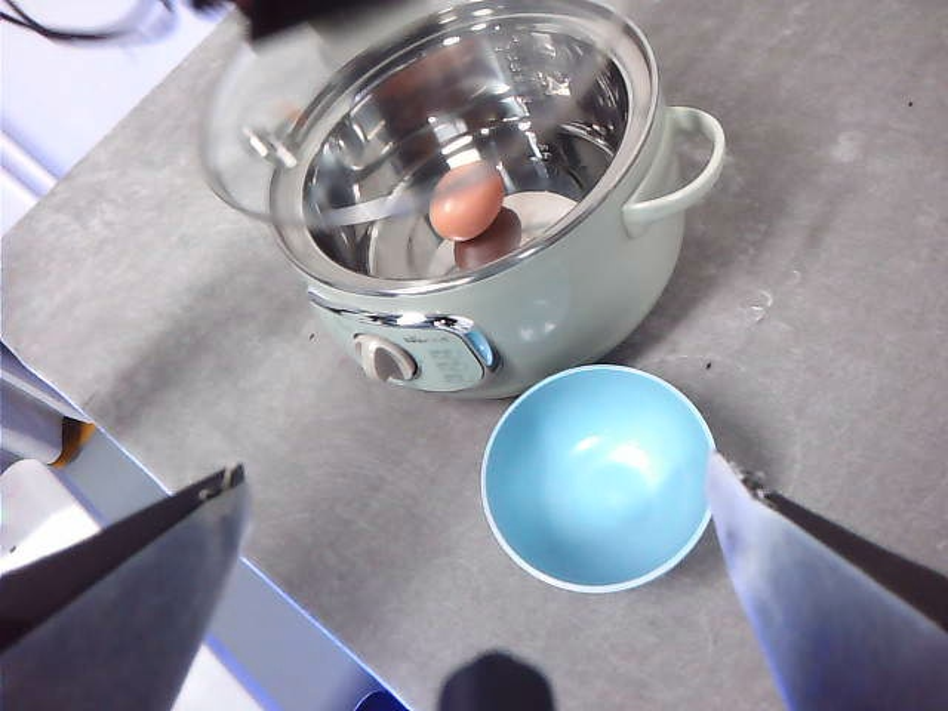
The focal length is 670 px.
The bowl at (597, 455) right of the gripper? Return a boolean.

true

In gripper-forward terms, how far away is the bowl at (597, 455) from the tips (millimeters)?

228mm

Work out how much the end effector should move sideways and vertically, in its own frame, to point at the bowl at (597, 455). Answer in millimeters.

right: 66mm, then down: 125mm

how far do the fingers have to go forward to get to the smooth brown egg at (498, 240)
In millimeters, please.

322mm

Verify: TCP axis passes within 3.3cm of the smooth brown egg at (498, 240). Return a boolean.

true

